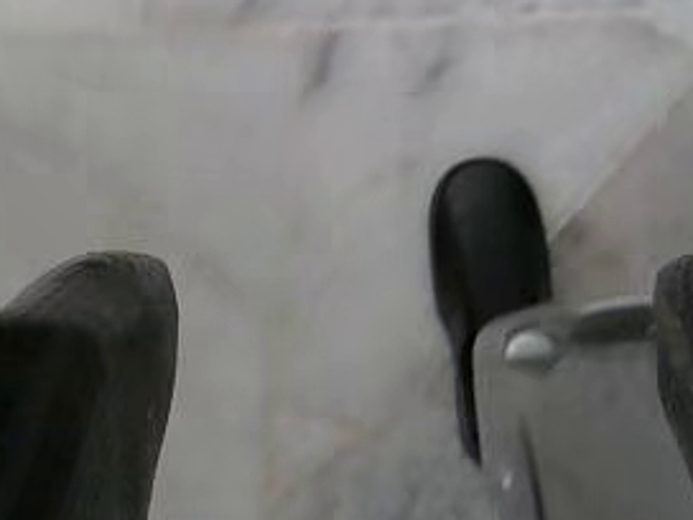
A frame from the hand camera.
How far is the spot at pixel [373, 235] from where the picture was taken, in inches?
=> approximately 25.9 in
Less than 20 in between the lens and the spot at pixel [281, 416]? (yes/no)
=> no
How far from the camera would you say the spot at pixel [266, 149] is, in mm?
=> approximately 657 mm
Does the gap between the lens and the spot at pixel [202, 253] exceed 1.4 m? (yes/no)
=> no
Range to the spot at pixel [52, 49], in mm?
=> approximately 660 mm
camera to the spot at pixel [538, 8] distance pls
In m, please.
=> approximately 0.640 m
